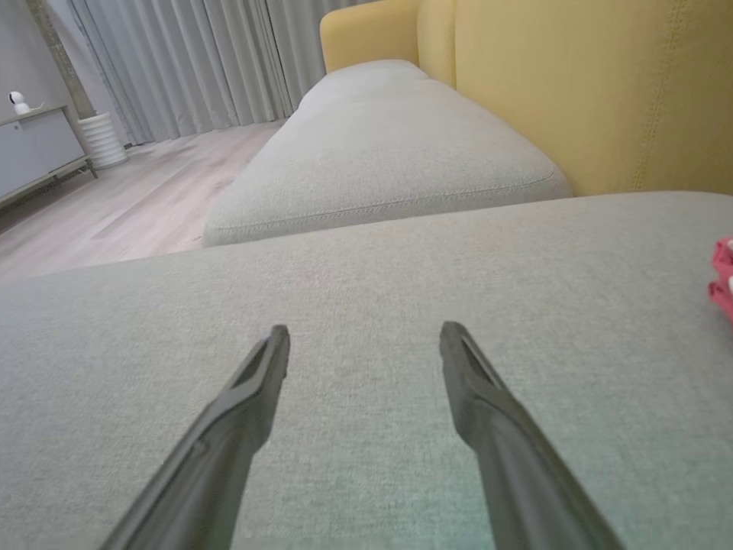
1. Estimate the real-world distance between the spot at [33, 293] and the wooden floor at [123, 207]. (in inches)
approximately 72.0 inches
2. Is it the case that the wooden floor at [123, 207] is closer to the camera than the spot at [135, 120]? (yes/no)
yes
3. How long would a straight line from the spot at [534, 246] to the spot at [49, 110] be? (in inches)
approximately 119.6 inches
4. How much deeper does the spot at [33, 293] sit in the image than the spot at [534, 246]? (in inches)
approximately 2.8 inches
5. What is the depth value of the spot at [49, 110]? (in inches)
approximately 89.8 inches
